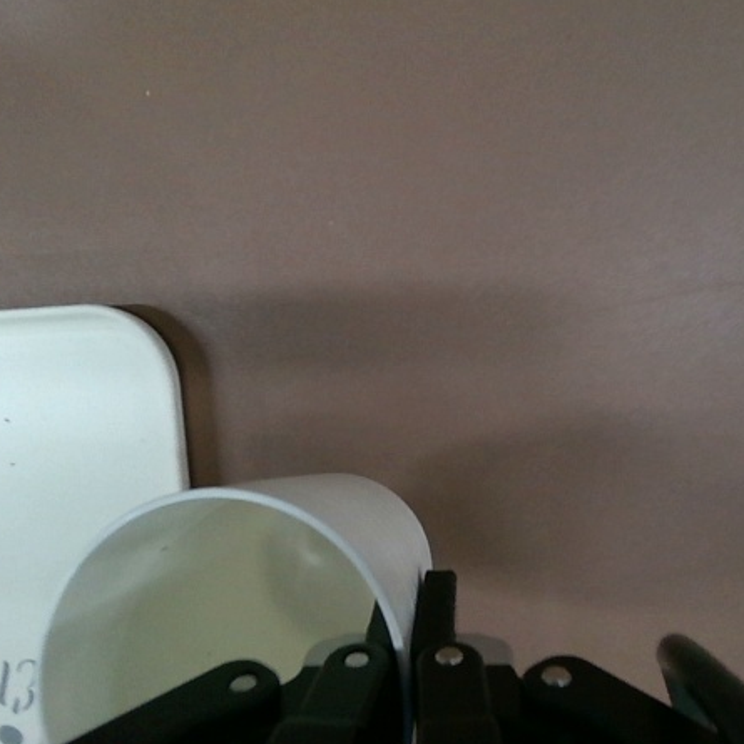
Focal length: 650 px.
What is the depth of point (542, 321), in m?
0.241
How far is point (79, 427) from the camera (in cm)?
25.9
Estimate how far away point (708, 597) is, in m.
0.244
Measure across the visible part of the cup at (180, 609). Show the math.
True size ≈ 8.1 cm
Edge pixels: (48, 629), (422, 574)
Apparent size = √((422 − 48)² + (629 − 574)²) = 378 px
